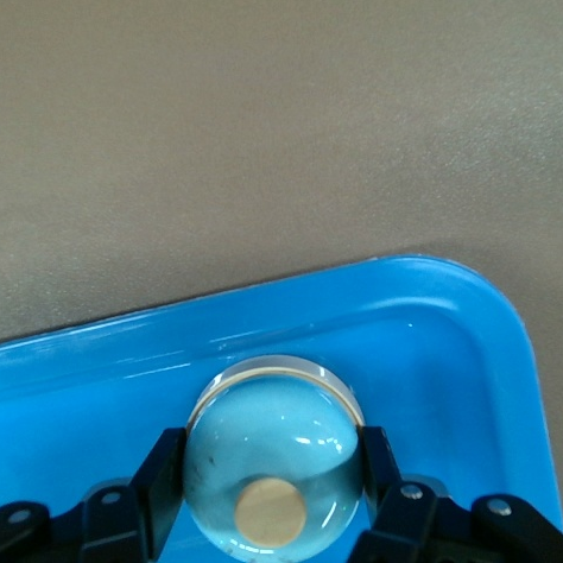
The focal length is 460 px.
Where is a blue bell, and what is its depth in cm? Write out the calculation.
Location: (277, 438)
Edge pixels: (184, 459), (360, 459)
Size in pixels = 360 - 184 = 176 px
True size ≈ 5.3 cm
Depth = focal length * true size / size in pixels = 460 * 5.3 / 176 = 13.9 cm
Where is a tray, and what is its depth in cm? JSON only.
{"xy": [478, 304], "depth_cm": 13.2}
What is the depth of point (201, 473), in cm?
13.4
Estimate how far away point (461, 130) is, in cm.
15.7
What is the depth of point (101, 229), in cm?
16.6
